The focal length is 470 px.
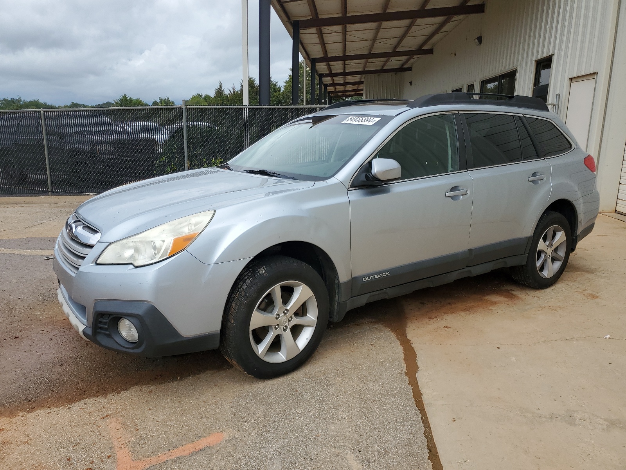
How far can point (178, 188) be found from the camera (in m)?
3.28

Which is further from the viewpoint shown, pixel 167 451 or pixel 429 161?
pixel 429 161

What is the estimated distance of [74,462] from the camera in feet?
7.21

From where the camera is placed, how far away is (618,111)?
7.77 meters

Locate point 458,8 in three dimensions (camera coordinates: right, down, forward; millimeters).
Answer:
(4292, -6673, 13758)

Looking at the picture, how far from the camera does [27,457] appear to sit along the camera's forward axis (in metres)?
2.23

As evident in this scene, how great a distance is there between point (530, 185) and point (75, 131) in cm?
986

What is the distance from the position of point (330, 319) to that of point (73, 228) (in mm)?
1816

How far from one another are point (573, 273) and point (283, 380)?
3618mm

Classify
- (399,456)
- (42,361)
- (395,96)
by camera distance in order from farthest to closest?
(395,96) → (42,361) → (399,456)

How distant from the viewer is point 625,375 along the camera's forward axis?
9.57 feet

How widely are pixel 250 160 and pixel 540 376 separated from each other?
2708 millimetres

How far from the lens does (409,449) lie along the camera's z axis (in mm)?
2268

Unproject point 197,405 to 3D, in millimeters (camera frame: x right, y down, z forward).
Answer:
(-656, 973, 2654)

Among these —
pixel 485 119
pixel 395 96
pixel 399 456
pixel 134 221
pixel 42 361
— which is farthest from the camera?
pixel 395 96

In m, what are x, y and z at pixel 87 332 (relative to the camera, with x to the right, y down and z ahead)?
(-1.26, 0.55, 2.60)

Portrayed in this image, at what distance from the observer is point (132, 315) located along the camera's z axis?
2.44 metres

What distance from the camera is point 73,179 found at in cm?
1073

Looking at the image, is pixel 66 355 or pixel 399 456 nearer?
pixel 399 456

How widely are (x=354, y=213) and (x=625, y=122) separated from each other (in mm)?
7130

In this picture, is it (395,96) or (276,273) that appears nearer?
(276,273)

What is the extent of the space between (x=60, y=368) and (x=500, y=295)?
3.63 meters

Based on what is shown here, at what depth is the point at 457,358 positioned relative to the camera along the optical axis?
3.14 metres
